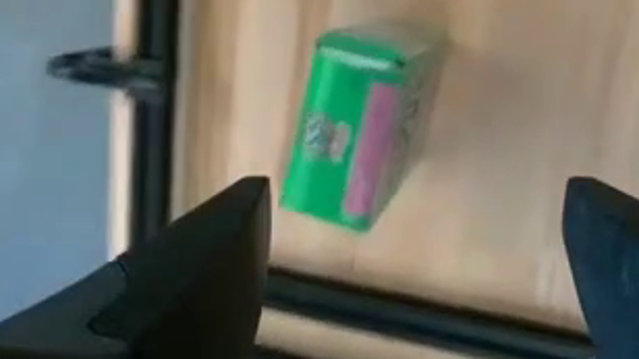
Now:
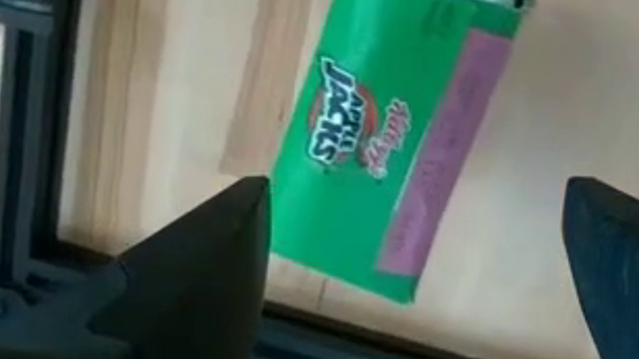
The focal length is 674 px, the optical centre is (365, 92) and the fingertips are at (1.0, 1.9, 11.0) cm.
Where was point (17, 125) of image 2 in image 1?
[143, 169]
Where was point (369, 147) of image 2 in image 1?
[334, 145]
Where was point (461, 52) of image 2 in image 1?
[372, 97]
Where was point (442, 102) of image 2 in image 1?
[364, 123]
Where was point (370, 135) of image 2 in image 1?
[334, 140]
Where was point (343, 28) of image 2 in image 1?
[317, 88]
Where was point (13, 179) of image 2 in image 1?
[141, 205]
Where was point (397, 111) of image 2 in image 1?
[343, 128]
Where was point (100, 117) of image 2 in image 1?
[195, 158]
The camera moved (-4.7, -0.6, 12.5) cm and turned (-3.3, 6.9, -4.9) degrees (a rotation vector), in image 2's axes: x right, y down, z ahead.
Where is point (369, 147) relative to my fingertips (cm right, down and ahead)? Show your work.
In image 1: (334, 145)
Lens distortion: small
With the camera's turn undone = (334, 145) rotated by (3.3, -6.9, 4.9) degrees = (249, 100)
Disparity in x = 249 − 369 = -120 px
Pixels from centre = 249 − 365 = -116 px
Depth = (focal length × move right − pixels from centre × move ahead) / disparity = (674 × (-4.7) − (-116) × 12.5) / (-120) = (-3167.8 − (-1450)) / (-120) = -1717.8 / (-120) = 14.3 cm
Right of the camera = (x − centre x) × depth / focal length = (369 − 365) × 14.3 / 674 = 0.1 cm
Down from the camera = (y − centre y) × depth / focal length = (147 − 92) × 14.3 / 674 = 1.2 cm
From the fingertips = (right, down, depth) − fingertips = (0.1, 1.2, 14.3) − (1.0, 1.9, 11.0) = (-0.9, -0.7, 3.3) cm
If I closed now, would that point be between the fingertips? no
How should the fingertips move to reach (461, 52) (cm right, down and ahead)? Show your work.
In image 1: (372, 97)
Lens distortion: small
With the camera's turn undone = (372, 97) rotated by (3.3, -6.9, 4.9) degrees = (292, 55)
Disparity in x = 292 − 461 = -169 px
Pixels from centre = 292 − 365 = -73 px
Depth = (focal length × move right − pixels from centre × move ahead) / disparity = (674 × (-4.7) − (-73) × 12.5) / (-169) = (-3167.8 − (-912.5)) / (-169) = -2255.3 / (-169) = 13.3 cm
Right of the camera = (x − centre x) × depth / focal length = (461 − 365) × 13.3 / 674 = 1.9 cm
Down from the camera = (y − centre y) × depth / focal length = (52 − 92) × 13.3 / 674 = -0.8 cm
From the fingertips = (right, down, depth) − fingertips = (1.9, -0.8, 13.3) − (1.0, 1.9, 11.0) = (0.9, -2.7, 2.3) cm
If I closed now, would that point be between the fingertips? no
